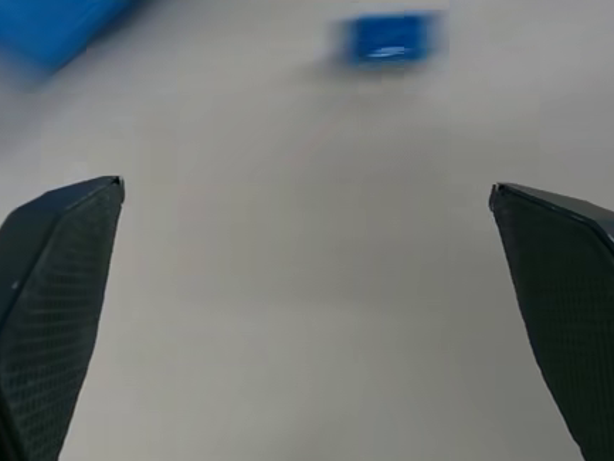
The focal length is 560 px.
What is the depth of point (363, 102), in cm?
18.5
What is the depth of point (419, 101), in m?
0.181
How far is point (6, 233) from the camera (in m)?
0.071
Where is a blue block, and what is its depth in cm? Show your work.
Pixel: (379, 40)
Opposite edges: (347, 41), (435, 37)
Apparent size = √((435 - 347)² + (41 - 37)²) = 88 px
Physical size ≈ 3.1 cm
Depth = focal length · physical size / apparent size = 560 · 3.1 / 88 = 19.7 cm
